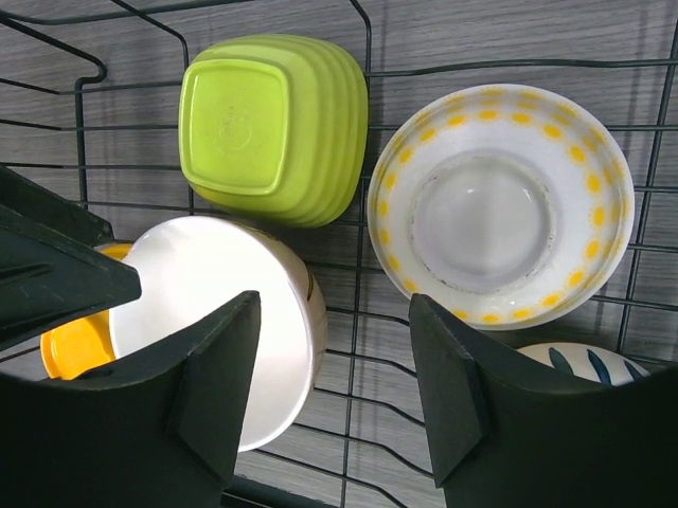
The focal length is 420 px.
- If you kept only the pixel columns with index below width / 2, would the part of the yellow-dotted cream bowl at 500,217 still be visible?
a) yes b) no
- b
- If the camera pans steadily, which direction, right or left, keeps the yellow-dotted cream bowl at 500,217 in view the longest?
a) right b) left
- a
